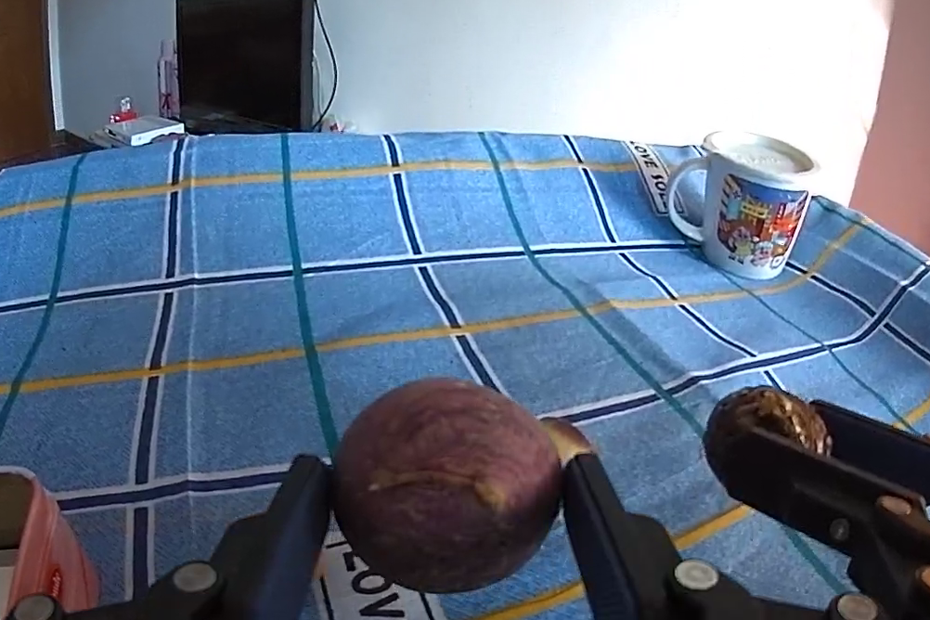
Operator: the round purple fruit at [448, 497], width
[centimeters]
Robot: 4.6 centimeters
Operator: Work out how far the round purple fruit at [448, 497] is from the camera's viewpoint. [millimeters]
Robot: 98 millimeters
